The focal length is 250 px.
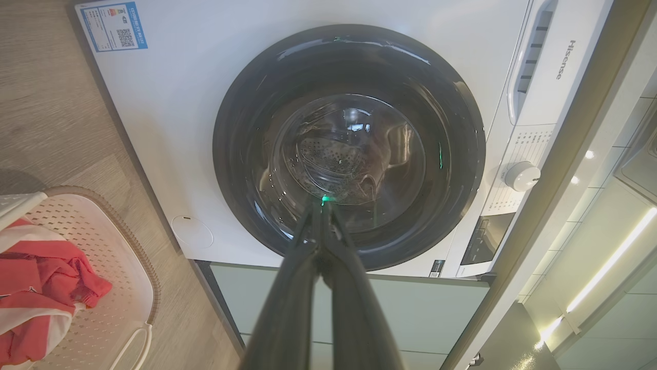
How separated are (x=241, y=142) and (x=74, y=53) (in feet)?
1.113

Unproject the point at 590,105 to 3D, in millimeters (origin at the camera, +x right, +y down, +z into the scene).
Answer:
(397, -109, 362)

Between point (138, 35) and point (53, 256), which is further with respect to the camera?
point (138, 35)

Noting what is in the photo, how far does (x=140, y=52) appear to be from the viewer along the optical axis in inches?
16.18

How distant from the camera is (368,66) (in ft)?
1.154

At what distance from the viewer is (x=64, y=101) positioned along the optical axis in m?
0.410

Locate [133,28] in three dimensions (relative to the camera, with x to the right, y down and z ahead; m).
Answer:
(-0.313, -0.241, 0.391)

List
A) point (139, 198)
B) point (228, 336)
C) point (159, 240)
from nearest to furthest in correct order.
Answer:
1. point (139, 198)
2. point (159, 240)
3. point (228, 336)

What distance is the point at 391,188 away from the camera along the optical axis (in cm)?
49.7

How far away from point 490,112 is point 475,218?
0.220m

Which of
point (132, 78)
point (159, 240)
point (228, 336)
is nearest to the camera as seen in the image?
point (132, 78)

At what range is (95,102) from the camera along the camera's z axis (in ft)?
1.528

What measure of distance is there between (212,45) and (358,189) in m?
0.359

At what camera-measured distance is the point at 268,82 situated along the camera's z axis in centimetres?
38.0

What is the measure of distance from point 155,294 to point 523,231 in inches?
28.44

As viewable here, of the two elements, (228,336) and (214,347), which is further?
(228,336)

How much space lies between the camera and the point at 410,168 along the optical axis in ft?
1.523

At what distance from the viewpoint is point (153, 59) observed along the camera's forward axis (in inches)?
16.28

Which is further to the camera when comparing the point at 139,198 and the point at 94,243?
the point at 139,198

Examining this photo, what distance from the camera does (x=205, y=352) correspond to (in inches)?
34.05

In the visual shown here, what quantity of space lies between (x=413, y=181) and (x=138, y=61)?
0.529 metres

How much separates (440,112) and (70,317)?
0.597m

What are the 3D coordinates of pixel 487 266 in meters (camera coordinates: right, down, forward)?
(0.380, 0.211, 0.588)
